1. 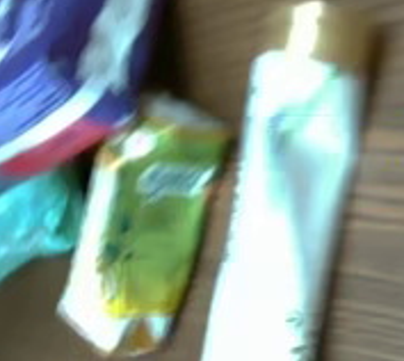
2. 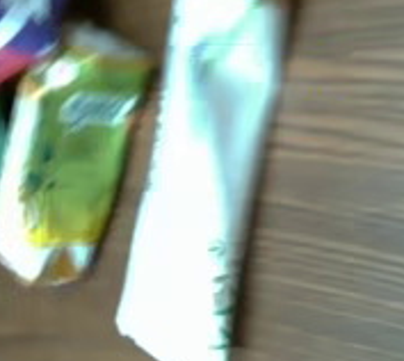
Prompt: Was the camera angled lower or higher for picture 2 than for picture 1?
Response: lower

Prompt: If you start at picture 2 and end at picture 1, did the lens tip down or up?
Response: up

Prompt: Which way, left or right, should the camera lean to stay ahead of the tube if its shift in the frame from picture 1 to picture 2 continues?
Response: left

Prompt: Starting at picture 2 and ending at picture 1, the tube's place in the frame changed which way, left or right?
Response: right

